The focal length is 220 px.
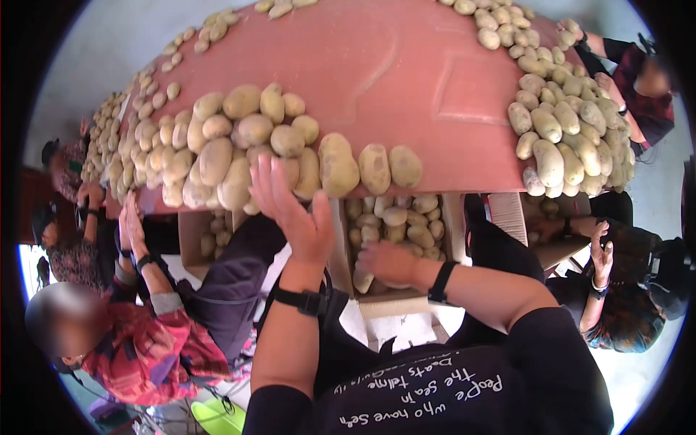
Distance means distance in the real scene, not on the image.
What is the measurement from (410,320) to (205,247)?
82.7 centimetres

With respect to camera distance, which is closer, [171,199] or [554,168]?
[554,168]

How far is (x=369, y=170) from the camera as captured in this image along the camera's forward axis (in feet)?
1.166

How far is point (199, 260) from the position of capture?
65.3 centimetres

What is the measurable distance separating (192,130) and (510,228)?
0.823 meters

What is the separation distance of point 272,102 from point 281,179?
0.666 feet

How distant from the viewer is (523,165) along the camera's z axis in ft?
1.212

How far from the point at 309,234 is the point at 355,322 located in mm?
644

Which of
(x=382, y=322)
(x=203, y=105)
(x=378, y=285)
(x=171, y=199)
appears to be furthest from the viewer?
(x=382, y=322)

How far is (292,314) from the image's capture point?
28.3cm

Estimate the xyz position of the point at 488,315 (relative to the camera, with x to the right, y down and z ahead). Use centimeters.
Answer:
(20.4, 16.4, 28.4)

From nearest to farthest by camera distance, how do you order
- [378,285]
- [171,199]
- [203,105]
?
[203,105], [171,199], [378,285]

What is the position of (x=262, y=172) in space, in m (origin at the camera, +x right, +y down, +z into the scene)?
(-0.117, -0.048, 0.247)

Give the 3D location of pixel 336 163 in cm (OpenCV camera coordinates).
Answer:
(-3.7, -7.7, 34.6)

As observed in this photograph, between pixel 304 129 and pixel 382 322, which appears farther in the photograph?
pixel 382 322

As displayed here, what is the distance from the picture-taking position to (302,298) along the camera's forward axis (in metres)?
0.293

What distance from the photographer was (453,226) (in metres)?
0.550

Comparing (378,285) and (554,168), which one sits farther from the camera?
(378,285)

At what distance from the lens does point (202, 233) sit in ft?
2.278

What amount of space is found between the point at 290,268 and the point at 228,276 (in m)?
0.310

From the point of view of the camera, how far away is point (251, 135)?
1.013 ft

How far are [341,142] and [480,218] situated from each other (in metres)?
0.614

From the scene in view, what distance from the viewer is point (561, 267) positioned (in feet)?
2.328
